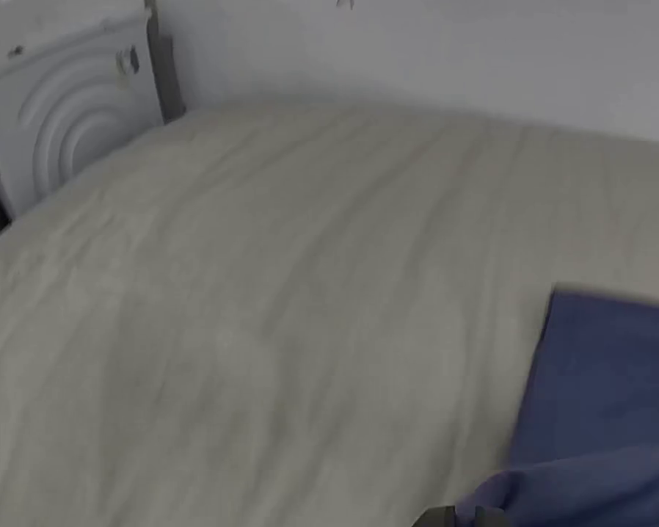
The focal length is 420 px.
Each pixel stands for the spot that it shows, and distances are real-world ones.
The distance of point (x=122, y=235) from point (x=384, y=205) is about 36.0 centimeters.
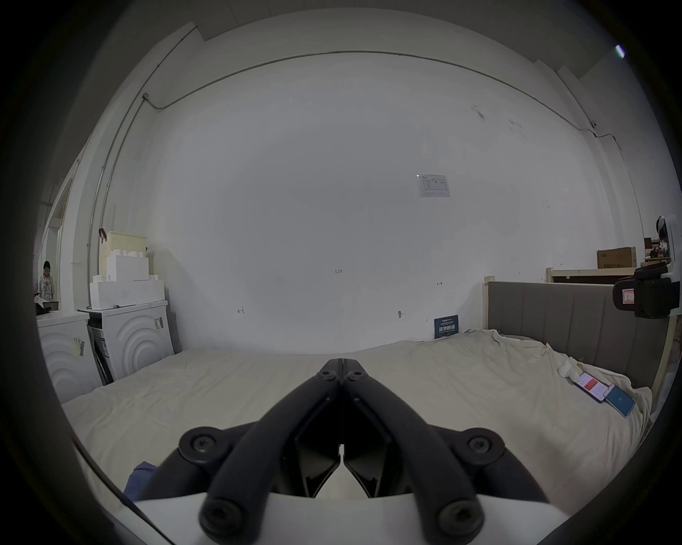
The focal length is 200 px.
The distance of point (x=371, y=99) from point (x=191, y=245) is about 172.8 centimeters.
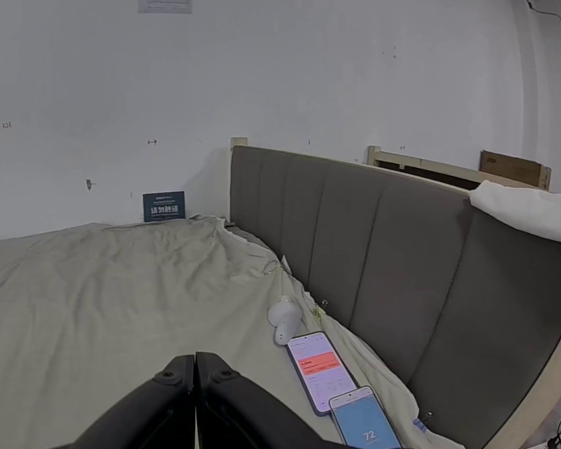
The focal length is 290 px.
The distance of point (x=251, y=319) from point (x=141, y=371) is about 23.3 centimeters.
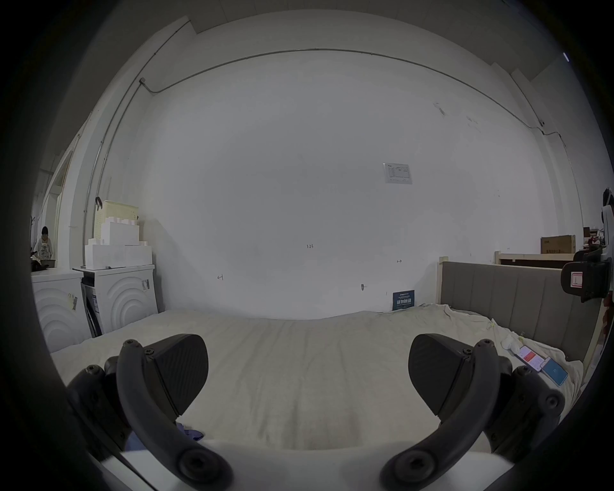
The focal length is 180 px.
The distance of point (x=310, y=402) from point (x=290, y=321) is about 67.2 centimeters.
